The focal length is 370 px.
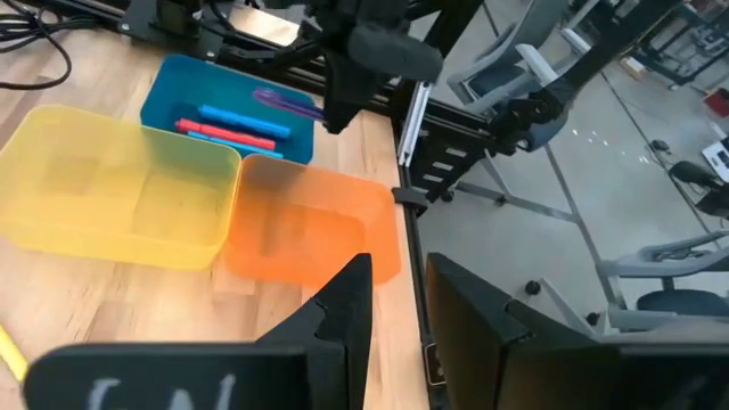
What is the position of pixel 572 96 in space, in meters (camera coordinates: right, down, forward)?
(0.355, -0.194, 0.634)

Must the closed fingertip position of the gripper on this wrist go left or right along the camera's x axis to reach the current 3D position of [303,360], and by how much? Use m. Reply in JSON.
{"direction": "left", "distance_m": 0.016}

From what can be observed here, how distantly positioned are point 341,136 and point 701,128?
5873mm

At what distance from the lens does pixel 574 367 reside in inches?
1.68

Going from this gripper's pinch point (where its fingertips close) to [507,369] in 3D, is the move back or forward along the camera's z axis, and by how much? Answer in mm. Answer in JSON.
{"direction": "back", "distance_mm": 51}

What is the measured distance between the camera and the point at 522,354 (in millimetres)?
55

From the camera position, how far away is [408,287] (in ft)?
1.577

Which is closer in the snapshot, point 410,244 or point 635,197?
point 410,244

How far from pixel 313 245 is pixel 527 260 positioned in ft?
5.766

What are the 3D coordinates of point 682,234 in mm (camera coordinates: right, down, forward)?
(2530, 205, 2927)

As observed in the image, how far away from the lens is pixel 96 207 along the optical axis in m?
0.369

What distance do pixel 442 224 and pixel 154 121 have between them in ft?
5.012

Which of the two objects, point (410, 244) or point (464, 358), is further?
point (410, 244)

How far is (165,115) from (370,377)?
1.283ft

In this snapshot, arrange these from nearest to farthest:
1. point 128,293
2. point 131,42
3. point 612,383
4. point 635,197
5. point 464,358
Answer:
point 612,383 < point 464,358 < point 128,293 < point 131,42 < point 635,197

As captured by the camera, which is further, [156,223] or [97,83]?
[97,83]

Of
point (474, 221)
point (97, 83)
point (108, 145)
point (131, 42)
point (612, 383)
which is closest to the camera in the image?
point (612, 383)

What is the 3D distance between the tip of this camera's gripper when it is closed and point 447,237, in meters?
1.712

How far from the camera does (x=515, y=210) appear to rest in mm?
2130

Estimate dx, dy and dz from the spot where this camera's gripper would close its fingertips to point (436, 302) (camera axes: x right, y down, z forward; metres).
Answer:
(0.007, 0.005, -0.017)

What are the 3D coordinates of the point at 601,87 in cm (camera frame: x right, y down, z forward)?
(262.5, -135.9, 408.9)

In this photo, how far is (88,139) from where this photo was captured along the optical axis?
369 mm

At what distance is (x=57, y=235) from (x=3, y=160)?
0.264 ft

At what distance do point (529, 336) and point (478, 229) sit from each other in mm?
1930

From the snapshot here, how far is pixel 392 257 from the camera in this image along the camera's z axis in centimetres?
42.0

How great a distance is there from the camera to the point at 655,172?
11.130 ft

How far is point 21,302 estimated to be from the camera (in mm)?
305
